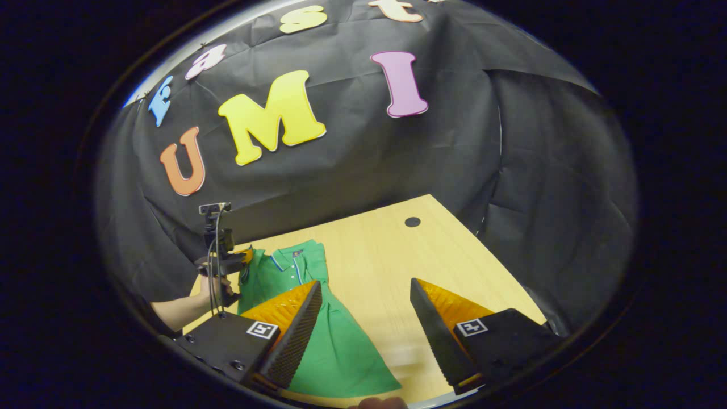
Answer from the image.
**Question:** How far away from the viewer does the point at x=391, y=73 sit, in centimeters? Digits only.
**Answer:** 44.3

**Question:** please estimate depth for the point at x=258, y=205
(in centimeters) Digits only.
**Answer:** 62.9

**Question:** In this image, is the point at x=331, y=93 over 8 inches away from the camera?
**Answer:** Yes

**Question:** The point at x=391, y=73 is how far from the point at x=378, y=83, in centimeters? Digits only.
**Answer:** 6.5

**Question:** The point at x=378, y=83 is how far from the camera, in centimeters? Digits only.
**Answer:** 46.5

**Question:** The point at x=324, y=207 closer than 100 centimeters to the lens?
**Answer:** Yes

